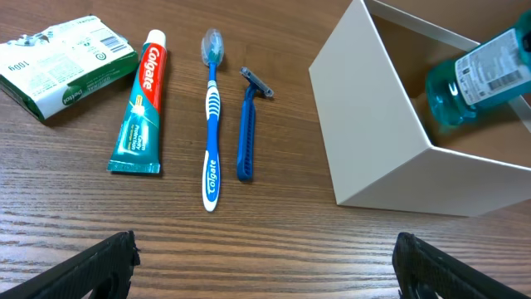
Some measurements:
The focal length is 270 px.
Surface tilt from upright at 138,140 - 79 deg
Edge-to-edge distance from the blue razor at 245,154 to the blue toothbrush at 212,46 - 0.014 m
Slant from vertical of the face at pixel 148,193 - 90 deg
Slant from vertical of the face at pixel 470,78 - 4 deg
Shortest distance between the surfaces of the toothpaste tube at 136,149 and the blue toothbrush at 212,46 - 0.031 m
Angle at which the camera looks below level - 51 deg
